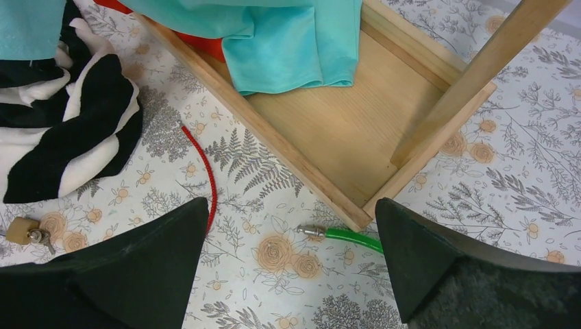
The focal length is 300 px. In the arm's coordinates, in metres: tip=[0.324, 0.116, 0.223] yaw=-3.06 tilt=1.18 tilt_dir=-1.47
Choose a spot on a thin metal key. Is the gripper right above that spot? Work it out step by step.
Thin metal key: pixel (39, 236)
Where the gripper would land: (303, 237)
Gap right in the picture: about -0.329 m
Gap up in the picture: about 0.003 m
Picture right, in the arm's axes = (cos(yaw), sin(yaw)) = (cos(-3.06), sin(-3.06)) = (-0.997, -0.082)
Picture up, in the arm's axes = (-sin(yaw), cos(yaw)) = (0.082, -0.997)
Move = gap right * picture right + gap up * picture up = -0.329 * (-0.997, -0.082) + 0.003 * (0.082, -0.997) = (0.328, 0.024) m
Goal = tip + move = (0.324, 0.116) + (0.328, 0.024) = (0.652, 0.140) m
Distance to move = sqrt(0.328^2 + 0.024^2) = 0.329 m
Lined up (within 0.02 m)? 0.329 >= 0.02, so no
